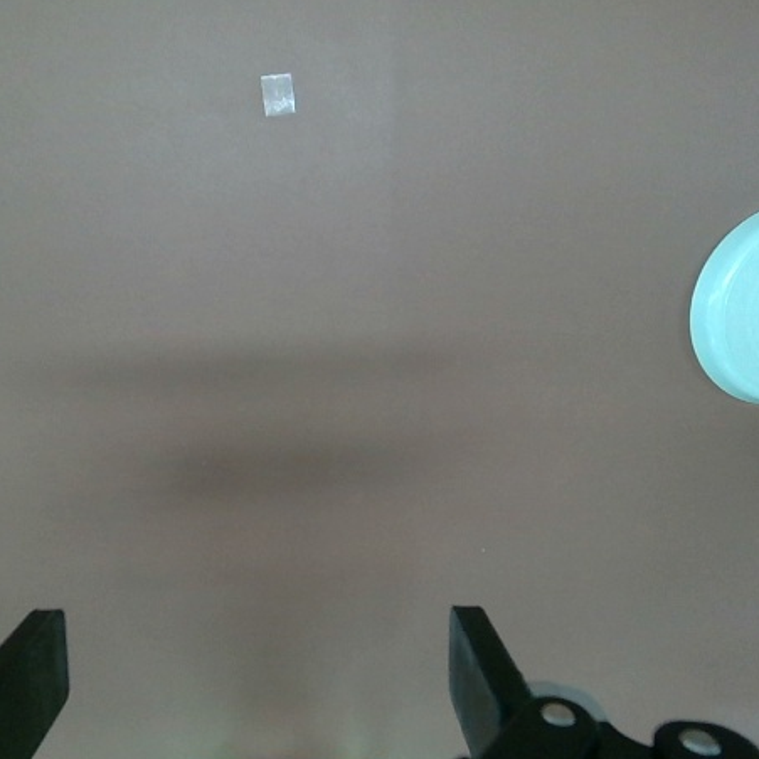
how far from the small pale scrap @ (278, 90) are the gripper tips right now
(Unit: centimeters) Digits only.
45
